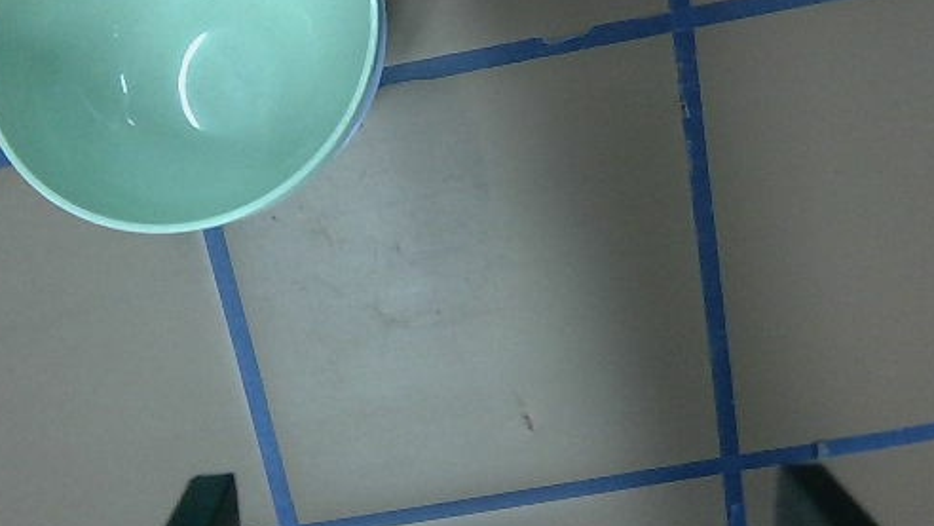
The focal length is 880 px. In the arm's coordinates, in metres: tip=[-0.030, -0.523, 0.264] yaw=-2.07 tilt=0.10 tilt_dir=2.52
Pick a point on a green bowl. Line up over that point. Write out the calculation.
Green bowl: pixel (181, 38)
Where the gripper would land: (468, 172)
Gap right in the image ≈ -0.130 m
Gap up in the image ≈ 0.068 m
Image right, in the arm's axes = (cos(yaw), sin(yaw)) = (cos(-2.07), sin(-2.07)) = (-0.479, -0.878)
Image up, in the arm's axes = (-sin(yaw), cos(yaw)) = (0.878, -0.479)
Move = gap right × image right + gap up × image up = -0.130 × (-0.479, -0.878) + 0.068 × (0.878, -0.479) = (0.122, 0.082) m
Goal = tip + move = (-0.030, -0.523) + (0.122, 0.082) = (0.092, -0.441) m
Length of the move = √(0.122² + 0.082²) = 0.147 m
Already lined up (within 0.02 m)? 0.147 ≥ 0.02, so no
